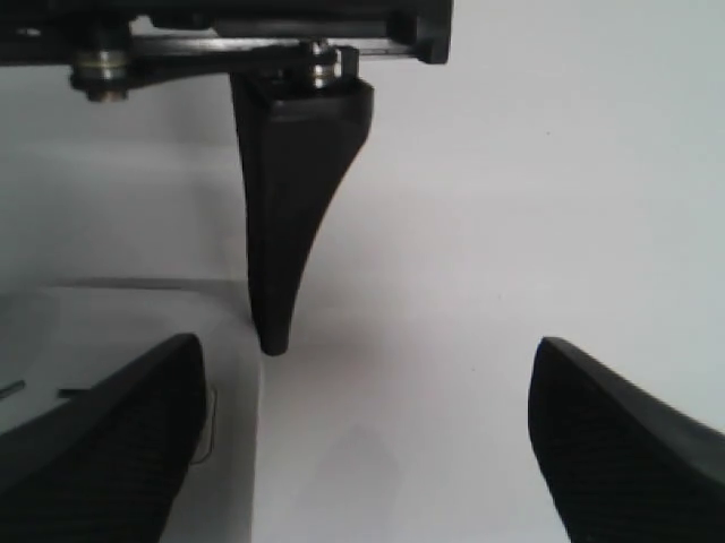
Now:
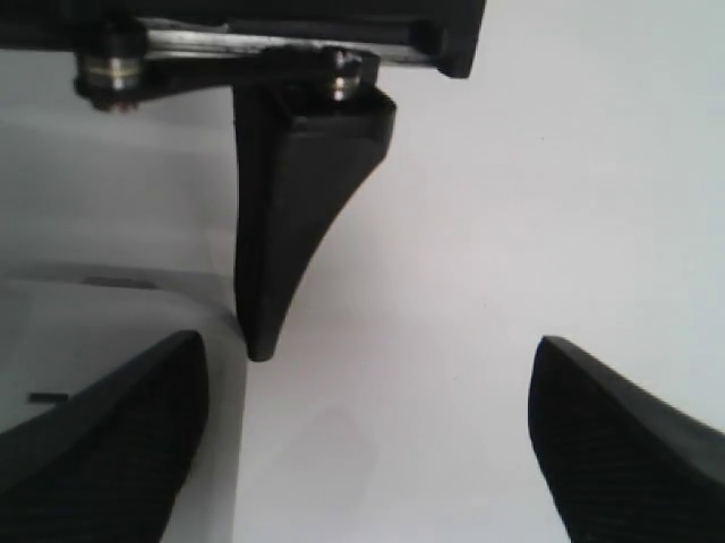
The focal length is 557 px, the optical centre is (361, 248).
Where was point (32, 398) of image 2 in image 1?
[61, 393]
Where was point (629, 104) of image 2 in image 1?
[633, 94]
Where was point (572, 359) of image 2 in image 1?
on the gripper
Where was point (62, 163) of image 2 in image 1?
[87, 190]
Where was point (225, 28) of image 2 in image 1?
[213, 33]
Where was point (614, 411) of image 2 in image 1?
on the gripper
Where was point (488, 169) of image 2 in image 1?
[494, 166]
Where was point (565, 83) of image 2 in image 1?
[565, 80]
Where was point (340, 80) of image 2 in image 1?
[318, 68]
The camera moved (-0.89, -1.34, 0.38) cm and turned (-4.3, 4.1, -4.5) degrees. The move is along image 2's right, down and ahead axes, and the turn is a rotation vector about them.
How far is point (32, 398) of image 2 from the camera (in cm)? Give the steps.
Same point in image 1: (61, 393)
Lens distortion: small
Without the rotation = (61, 393) rotated by (4.3, -4.1, 4.5) degrees = (3, 328)
Parallax in y = 328 - 398 = -70 px
Pixels from centre = 328 - 248 = 80 px
Depth = (focal length · move down - pixels from centre · move ahead) / parallax = (557 · (-1.34) - 80 · 0.38) / (-70) = (-746.38 - 30.4) / (-70) = -776.78 / (-70) = 11.1 cm
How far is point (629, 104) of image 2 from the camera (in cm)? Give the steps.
Same point in image 1: (633, 94)
Lens distortion: small
Without the rotation = (633, 94) rotated by (4.3, -4.1, 4.5) degrees = (603, 74)
Parallax in y = 74 - 104 = -30 px
Pixels from centre = 74 - 248 = -174 px
Depth = (focal length · move down - pixels from centre · move ahead) / parallax = (557 · (-1.34) - (-174) · 0.38) / (-30) = (-746.38 - (-66.12)) / (-30) = -680.26 / (-30) = 22.7 cm
